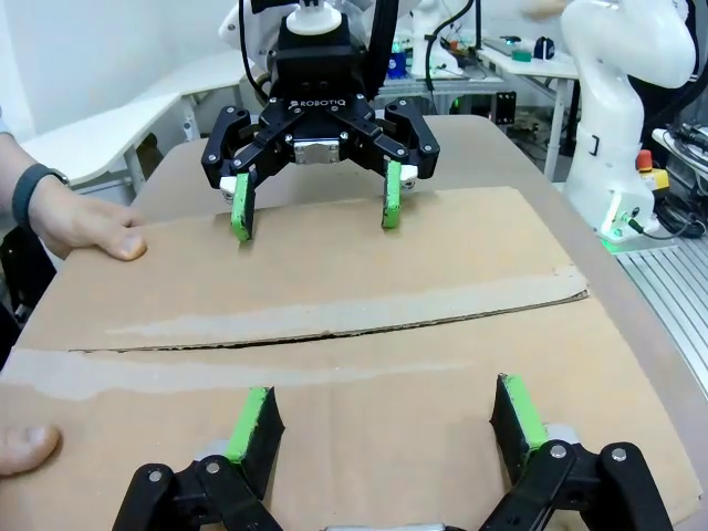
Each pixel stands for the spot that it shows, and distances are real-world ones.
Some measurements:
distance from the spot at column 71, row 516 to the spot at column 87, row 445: 1.5 in
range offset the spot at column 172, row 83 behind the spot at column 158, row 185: 43.8 in
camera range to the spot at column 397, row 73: 58.9 in
